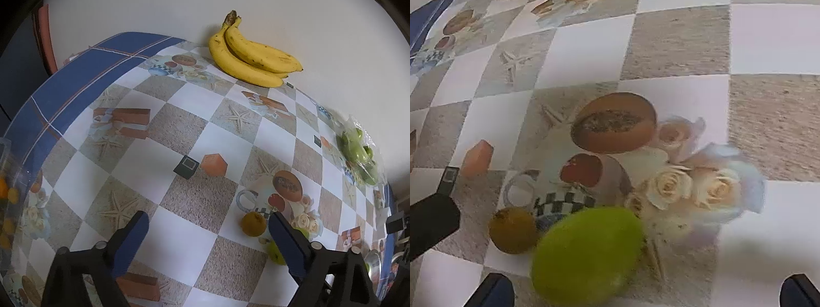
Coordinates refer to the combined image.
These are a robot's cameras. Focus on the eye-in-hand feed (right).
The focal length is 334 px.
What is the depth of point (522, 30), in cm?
25.8
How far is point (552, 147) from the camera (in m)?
0.195
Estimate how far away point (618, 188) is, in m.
0.170
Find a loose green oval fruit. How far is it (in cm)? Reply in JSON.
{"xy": [587, 256], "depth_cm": 12.8}
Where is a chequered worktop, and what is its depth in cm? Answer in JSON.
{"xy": [788, 136], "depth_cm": 15.1}
